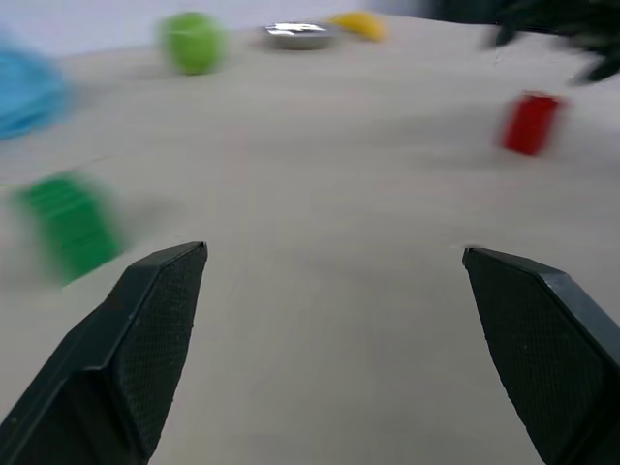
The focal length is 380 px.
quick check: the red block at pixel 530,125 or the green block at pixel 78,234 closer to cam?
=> green block
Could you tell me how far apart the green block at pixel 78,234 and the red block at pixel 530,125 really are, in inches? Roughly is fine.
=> 12
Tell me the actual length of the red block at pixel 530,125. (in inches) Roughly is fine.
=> 2
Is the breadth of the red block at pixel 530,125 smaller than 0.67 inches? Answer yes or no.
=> No
